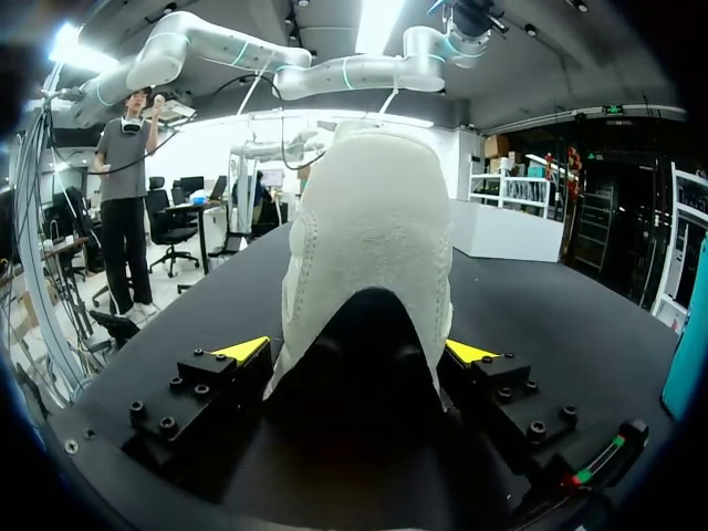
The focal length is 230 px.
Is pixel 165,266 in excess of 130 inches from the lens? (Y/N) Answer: N
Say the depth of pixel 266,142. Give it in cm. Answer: 161 centimetres
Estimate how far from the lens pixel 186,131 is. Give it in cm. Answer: 370 centimetres
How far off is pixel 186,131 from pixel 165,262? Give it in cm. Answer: 361 centimetres
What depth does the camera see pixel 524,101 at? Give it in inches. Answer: 96 inches
